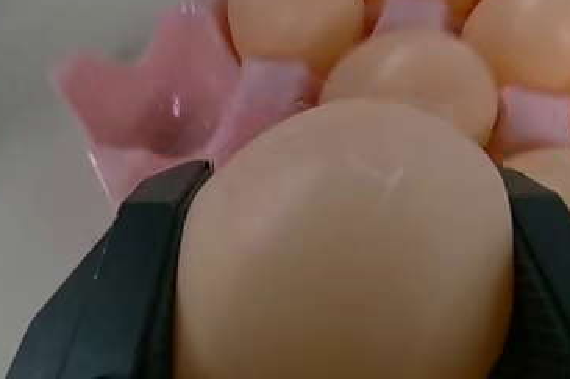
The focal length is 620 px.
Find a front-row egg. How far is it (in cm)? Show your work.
Position in the image: (342, 312)
Endpoints: (177, 297), (509, 297)
Size in pixels = 509 - 177 = 332 px
Actual size ≈ 3.7 cm
Distance from the camera = focal length · actual size / size in pixels = 620 · 3.7 / 332 = 6.9 cm
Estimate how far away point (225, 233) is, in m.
0.07
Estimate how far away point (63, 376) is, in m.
0.06
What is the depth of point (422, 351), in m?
0.06
